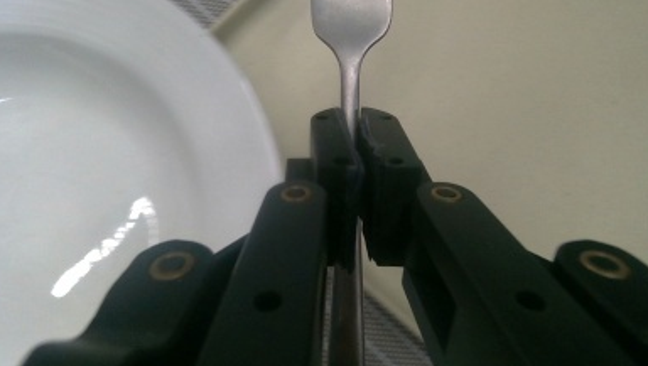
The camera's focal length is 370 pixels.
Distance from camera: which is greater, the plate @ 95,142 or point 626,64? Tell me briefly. Of the two, the plate @ 95,142 and point 626,64, the farther is point 626,64.
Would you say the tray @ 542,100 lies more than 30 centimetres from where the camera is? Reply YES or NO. NO
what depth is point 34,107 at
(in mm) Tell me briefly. Point 34,107 has a depth from the camera of 158 millimetres.
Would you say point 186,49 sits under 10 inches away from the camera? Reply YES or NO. YES
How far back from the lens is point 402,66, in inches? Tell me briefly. Along the camera's viewing axis, point 402,66 is 7.0 inches out.
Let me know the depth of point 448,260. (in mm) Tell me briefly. The depth of point 448,260 is 64 millimetres.
